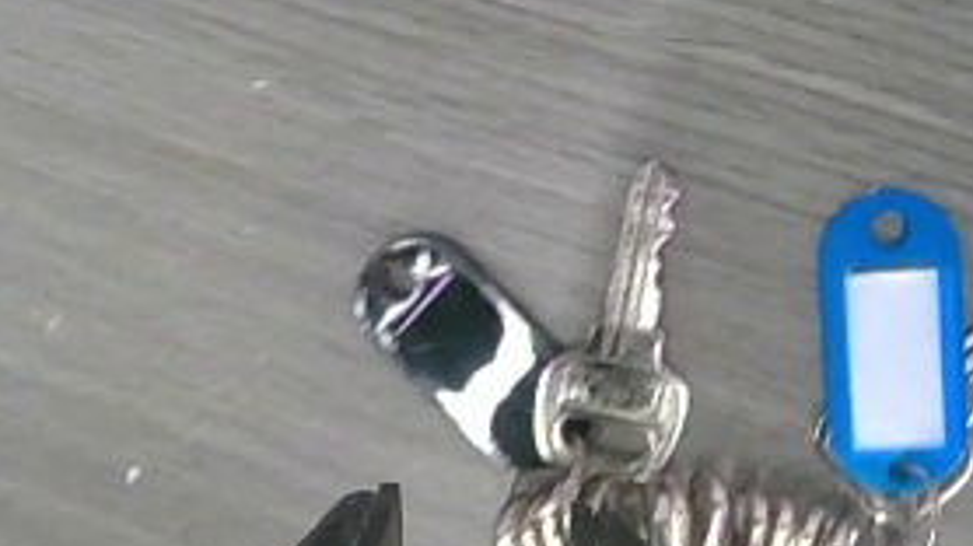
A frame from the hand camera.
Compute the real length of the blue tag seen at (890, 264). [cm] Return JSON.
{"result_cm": 5.0}
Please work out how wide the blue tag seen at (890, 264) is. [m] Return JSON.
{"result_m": 0.022}
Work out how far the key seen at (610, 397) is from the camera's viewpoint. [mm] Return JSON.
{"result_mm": 236}
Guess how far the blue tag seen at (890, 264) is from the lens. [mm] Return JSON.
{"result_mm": 219}
